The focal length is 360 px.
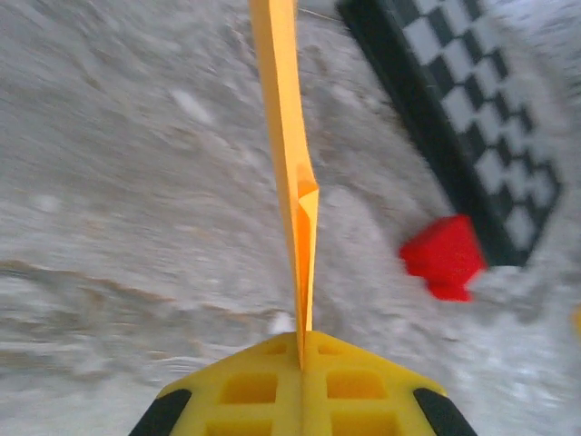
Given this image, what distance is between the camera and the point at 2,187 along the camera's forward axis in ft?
0.644

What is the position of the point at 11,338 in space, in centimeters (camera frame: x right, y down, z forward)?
(-15.4, 6.5, 19.1)

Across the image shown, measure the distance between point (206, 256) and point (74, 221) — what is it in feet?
0.278

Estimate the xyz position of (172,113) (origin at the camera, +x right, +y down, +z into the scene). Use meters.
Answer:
(-0.087, -0.074, 0.252)

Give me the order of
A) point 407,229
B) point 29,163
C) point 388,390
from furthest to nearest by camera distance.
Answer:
1. point 407,229
2. point 29,163
3. point 388,390

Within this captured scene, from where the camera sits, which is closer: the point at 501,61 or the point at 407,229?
the point at 407,229

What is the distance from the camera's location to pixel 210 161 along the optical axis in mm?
263

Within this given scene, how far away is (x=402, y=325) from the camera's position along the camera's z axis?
1.147 feet

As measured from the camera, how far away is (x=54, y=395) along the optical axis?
0.199 metres

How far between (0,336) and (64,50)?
0.172 meters

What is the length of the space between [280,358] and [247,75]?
0.853 ft

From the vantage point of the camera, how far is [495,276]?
0.445 metres

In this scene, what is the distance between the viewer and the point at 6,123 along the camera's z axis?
201 mm

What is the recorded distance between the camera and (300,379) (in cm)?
6.6

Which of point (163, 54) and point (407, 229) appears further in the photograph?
point (407, 229)

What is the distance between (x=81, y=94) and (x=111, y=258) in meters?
0.105

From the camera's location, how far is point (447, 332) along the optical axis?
384 millimetres
